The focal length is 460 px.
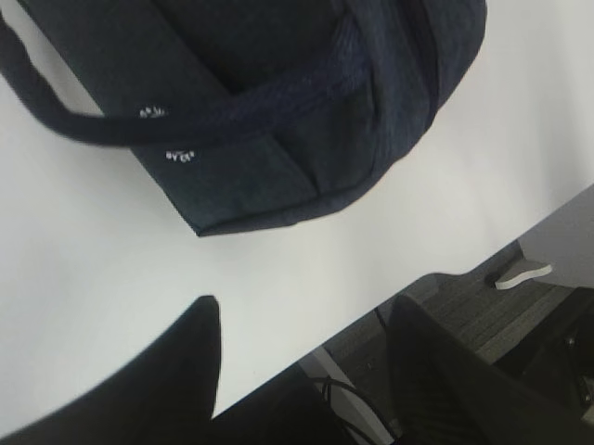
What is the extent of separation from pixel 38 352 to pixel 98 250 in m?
0.062

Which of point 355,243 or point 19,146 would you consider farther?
point 355,243

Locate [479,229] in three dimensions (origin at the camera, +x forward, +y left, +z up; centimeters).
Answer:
(43.0, -17.1, -2.0)

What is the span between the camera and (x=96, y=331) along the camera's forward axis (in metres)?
0.263

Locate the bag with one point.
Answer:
[261, 93]

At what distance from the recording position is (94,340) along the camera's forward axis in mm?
263

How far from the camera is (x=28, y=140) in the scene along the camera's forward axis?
24.4 centimetres

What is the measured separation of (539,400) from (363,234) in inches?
11.40

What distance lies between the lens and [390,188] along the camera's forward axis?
0.372 meters

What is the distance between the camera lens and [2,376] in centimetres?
24.1

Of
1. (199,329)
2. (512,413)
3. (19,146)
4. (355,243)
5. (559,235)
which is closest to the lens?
(512,413)

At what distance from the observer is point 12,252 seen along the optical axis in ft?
0.793

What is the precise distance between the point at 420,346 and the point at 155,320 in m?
0.222

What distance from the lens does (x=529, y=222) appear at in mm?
468

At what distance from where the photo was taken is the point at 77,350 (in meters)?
0.259

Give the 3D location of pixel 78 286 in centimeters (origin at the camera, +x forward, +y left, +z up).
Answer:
(25.8, 12.2, -4.4)

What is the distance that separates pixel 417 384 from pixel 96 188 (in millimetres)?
221
